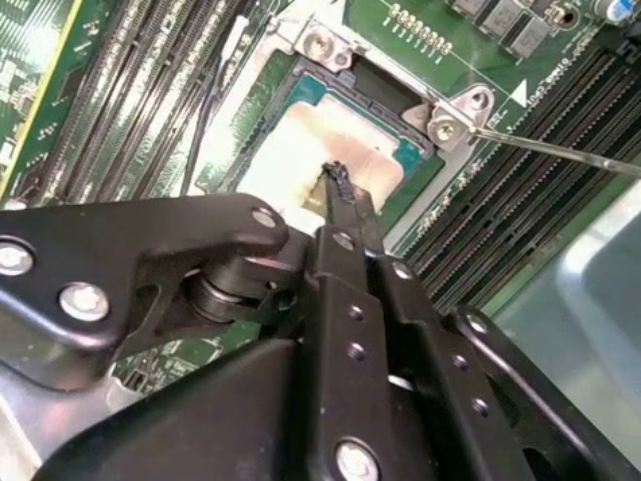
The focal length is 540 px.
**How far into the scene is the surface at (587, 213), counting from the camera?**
18.9 centimeters

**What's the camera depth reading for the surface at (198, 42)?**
15.4 centimeters

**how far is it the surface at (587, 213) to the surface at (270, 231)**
12.9 centimeters

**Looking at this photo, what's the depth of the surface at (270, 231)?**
11.4 centimeters

